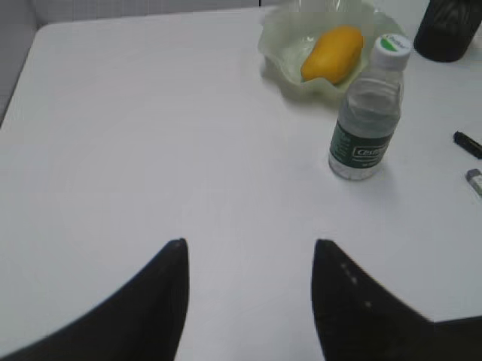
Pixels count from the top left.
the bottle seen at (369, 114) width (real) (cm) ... 5.6
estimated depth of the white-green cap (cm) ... 31.6
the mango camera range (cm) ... 50.6
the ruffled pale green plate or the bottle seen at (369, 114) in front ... bottle
